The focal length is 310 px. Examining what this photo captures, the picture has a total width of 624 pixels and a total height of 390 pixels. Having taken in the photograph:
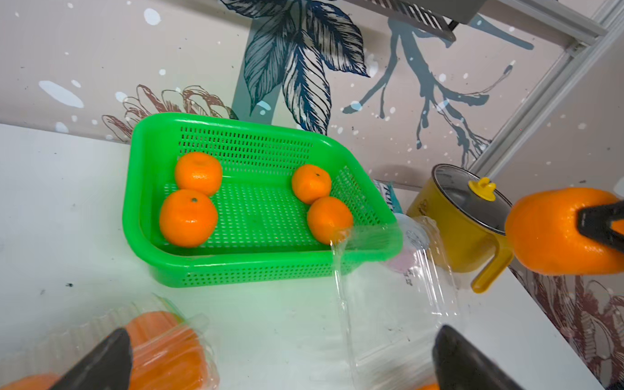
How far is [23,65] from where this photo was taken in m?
0.413

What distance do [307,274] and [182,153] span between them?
27.0 cm

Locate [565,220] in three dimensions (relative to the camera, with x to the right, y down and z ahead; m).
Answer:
(0.173, 0.015, 0.233)

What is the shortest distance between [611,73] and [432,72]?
32.1cm

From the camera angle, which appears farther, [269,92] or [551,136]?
[551,136]

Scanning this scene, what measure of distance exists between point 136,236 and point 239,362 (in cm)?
17.5

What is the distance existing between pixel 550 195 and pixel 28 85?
67.6cm

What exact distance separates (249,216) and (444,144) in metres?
0.530

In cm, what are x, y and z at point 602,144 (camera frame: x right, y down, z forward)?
(54.2, -9.3, 63.3)

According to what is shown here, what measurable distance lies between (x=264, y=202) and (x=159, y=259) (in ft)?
0.869

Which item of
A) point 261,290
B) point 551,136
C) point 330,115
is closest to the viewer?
point 261,290

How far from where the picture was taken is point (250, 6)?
464 mm

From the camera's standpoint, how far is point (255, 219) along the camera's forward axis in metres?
0.502

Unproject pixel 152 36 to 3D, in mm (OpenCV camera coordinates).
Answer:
(-256, -238, 446)

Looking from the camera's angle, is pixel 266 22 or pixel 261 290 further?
pixel 266 22

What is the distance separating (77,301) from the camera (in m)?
0.318

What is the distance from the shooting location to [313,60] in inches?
21.82

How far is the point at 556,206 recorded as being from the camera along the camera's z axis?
23.8 centimetres

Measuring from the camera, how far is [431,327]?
506mm

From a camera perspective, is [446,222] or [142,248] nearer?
[142,248]

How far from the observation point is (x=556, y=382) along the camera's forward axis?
53.4 cm

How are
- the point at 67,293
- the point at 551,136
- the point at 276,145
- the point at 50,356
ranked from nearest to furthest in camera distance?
the point at 50,356 < the point at 67,293 < the point at 276,145 < the point at 551,136

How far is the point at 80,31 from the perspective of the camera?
0.410m
